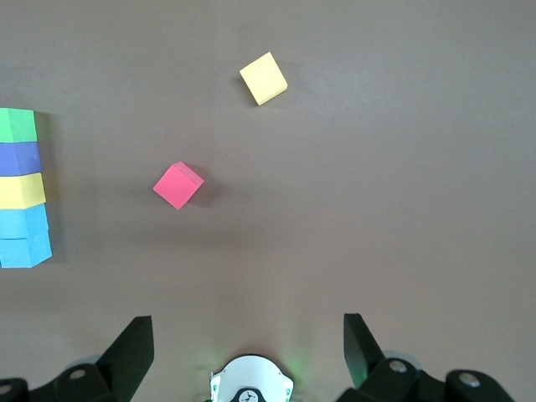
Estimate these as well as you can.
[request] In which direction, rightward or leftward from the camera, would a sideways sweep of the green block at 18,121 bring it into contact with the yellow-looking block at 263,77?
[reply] rightward
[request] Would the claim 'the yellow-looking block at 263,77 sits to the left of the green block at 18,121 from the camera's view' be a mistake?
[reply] yes
